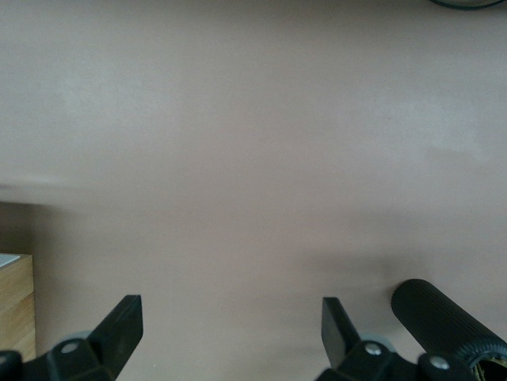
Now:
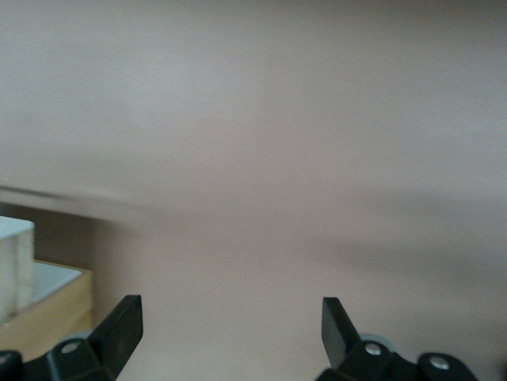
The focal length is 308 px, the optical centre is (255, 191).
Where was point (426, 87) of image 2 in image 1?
[308, 78]
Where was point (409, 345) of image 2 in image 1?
[318, 288]
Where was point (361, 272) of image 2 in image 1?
[274, 230]
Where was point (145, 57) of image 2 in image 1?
[76, 56]
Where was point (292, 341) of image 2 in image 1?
[223, 298]
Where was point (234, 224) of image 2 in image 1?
[165, 198]
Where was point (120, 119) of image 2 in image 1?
[54, 111]
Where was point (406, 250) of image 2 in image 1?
[307, 208]
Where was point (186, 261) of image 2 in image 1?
[124, 236]
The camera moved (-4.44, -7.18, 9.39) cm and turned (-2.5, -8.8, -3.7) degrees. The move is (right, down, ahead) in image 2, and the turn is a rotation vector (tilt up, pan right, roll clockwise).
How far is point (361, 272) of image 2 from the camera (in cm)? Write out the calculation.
Match in image 1: (274, 230)
Lens distortion: small
Corrected for the turn = (274, 230) rotated by (2.5, 8.8, 3.7) degrees = (320, 220)
Disparity in y = 220 − 272 = -52 px
Pixels from centre = 220 − 191 = 29 px
Depth = (focal length × move down − pixels from centre × move ahead) ÷ disparity = (308 × (-7.18) − 29 × 9.39) ÷ (-52) = (-2211.44 − 272.31) ÷ (-52) = -2483.75 ÷ (-52) = 47.8 cm
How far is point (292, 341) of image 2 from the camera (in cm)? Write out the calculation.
Match in image 1: (223, 298)
Lens distortion: small
Corrected for the turn = (223, 298) rotated by (2.5, 8.8, 3.7) degrees = (264, 282)
Disparity in y = 282 − 341 = -59 px
Pixels from centre = 282 − 191 = 91 px
Depth = (focal length × move down − pixels from centre × move ahead) ÷ disparity = (308 × (-7.18) − 91 × 9.39) ÷ (-59) = (-2211.44 − 854.49) ÷ (-59) = -3065.93 ÷ (-59) = 52.0 cm
